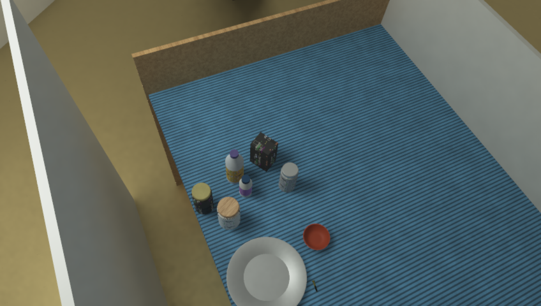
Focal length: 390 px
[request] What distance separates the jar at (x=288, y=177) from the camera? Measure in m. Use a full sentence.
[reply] The camera is separated from the jar at (x=288, y=177) by 1.33 m.
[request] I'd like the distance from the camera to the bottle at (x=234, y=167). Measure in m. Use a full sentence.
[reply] Seen from the camera, the bottle at (x=234, y=167) lies at a depth of 1.33 m.
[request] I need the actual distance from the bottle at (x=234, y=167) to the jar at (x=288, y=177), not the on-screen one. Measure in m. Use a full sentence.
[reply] In the real scene, the bottle at (x=234, y=167) and the jar at (x=288, y=177) are separated by 0.19 m, point to point.
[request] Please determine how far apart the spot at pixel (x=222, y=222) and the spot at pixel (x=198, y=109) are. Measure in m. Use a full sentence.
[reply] The direct distance between the spot at pixel (x=222, y=222) and the spot at pixel (x=198, y=109) works out to 0.53 m.
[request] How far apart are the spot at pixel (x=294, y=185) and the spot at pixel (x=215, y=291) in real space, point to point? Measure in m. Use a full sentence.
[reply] The segment joining the spot at pixel (x=294, y=185) and the spot at pixel (x=215, y=291) has a length of 1.00 m.
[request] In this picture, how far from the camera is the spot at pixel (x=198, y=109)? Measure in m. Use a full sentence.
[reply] Seen from the camera, the spot at pixel (x=198, y=109) lies at a depth of 1.61 m.
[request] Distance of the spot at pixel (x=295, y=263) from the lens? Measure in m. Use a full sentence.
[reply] The camera is separated from the spot at pixel (x=295, y=263) by 1.30 m.
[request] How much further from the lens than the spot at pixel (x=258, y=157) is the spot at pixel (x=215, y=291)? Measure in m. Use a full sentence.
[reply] The difference in camera distance, the spot at pixel (x=215, y=291) minus the spot at pixel (x=258, y=157), is 0.66 m.
